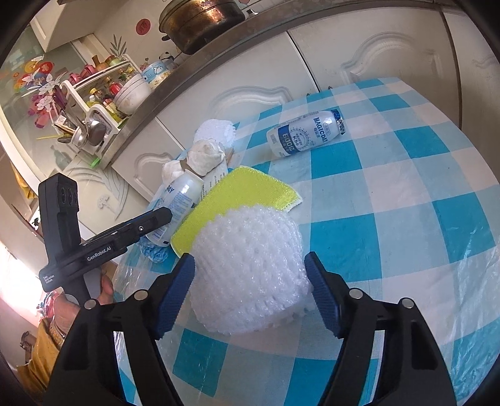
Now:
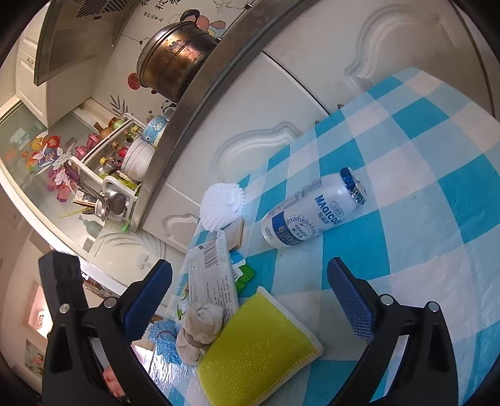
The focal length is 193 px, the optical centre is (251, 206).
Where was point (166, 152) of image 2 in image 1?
[172, 86]
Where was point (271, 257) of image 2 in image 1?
[264, 166]
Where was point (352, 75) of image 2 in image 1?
[346, 69]
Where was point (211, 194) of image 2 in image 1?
[209, 124]
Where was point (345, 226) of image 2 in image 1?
[328, 147]
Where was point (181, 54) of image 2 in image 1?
[209, 12]
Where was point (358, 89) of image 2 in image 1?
[348, 80]
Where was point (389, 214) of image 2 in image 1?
[359, 142]
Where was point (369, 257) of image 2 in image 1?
[346, 160]
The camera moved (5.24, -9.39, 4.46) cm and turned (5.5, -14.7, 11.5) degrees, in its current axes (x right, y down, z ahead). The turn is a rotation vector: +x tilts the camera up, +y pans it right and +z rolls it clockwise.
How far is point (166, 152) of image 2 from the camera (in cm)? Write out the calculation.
Same point in image 1: (172, 86)
Lens distortion: too large to triangulate
Depth ~ 38.8 cm
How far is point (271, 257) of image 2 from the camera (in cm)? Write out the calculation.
Same point in image 1: (264, 166)
Lens distortion: small
With the camera's turn undone = (264, 166) rotated by (-5.5, 14.7, -11.5) degrees = (308, 177)
Parallax in y = 177 - 257 = -80 px
Pixels from centre = 177 - 206 = -29 px
Depth = (focal length * move down - pixels from centre * move ahead) / parallax = (193 * (-9.39) - (-29) * 4.46) / (-80) = (-1812.27 - (-129.34)) / (-80) = -1682.93 / (-80) = 21.0 cm
